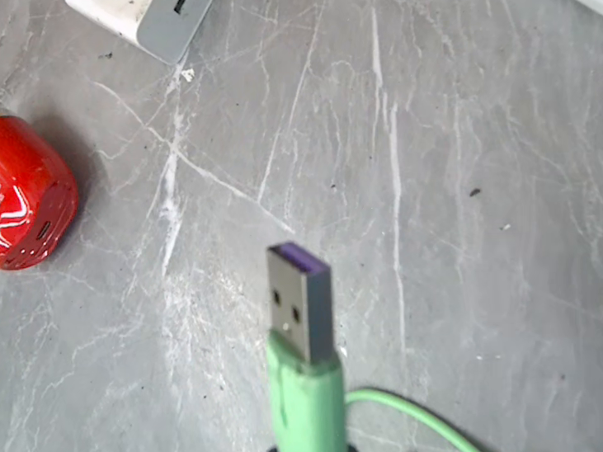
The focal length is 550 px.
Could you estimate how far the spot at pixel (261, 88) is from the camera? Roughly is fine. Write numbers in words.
twenty-four centimetres
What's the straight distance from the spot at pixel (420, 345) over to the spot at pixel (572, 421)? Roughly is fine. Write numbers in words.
five centimetres
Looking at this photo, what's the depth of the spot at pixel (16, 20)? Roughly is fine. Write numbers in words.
thirty-two centimetres
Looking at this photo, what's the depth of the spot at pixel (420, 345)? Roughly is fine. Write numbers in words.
nineteen centimetres
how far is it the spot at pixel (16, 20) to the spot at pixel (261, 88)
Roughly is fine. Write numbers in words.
eighteen centimetres
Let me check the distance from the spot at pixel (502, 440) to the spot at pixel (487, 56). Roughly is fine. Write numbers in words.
twelve centimetres
